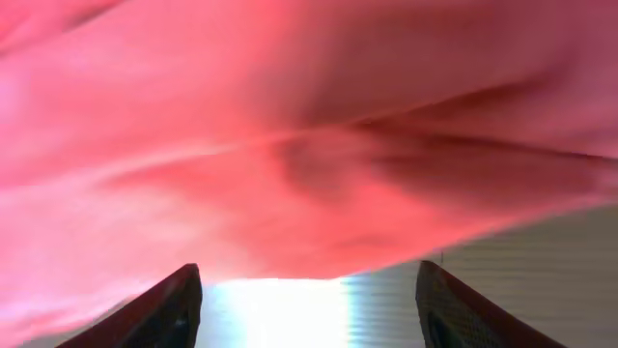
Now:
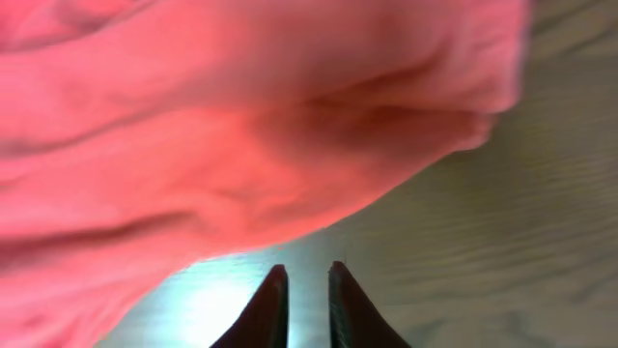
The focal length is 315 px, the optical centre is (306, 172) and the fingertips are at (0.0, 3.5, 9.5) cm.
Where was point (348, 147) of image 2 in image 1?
[402, 189]
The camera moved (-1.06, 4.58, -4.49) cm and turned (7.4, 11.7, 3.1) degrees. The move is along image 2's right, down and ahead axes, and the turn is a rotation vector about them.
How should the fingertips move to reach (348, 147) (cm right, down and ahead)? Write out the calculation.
Match in image 1: (402, 189)
Lens distortion: small
Without the rotation = (402, 189) rotated by (-7.4, -11.7, -3.1) degrees = (338, 226)
Shift in y = 226 - 147 = 79 px
Pixels from centre = 226 - 172 = 54 px
Depth = (focal length * move down - pixels from centre * move ahead) / shift = (315 * 4.58 - 54 * (-4.49)) / 79 = (1442.7 - (-242.46)) / 79 = 1685.16 / 79 = 21.3 cm
Right of the camera = (x - centre x) * depth / focal length = (348 - 306) * 21.3 / 315 = 2.8 cm
Down from the camera = (y - centre y) * depth / focal length = (147 - 172) * 21.3 / 315 = -1.7 cm
Offset = (right, down, depth) - fingertips = (2.8, -1.7, 21.3) - (0.0, 3.5, 9.5) = (2.8, -5.2, 11.8) cm
Would closing now pinch that exact spot? no
